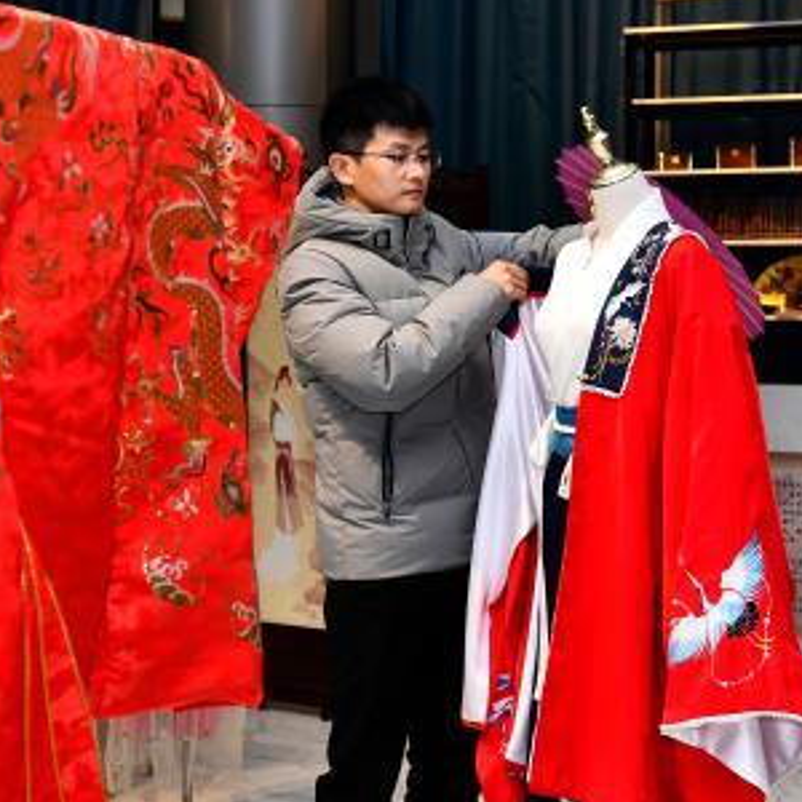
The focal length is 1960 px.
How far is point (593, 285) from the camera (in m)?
2.74
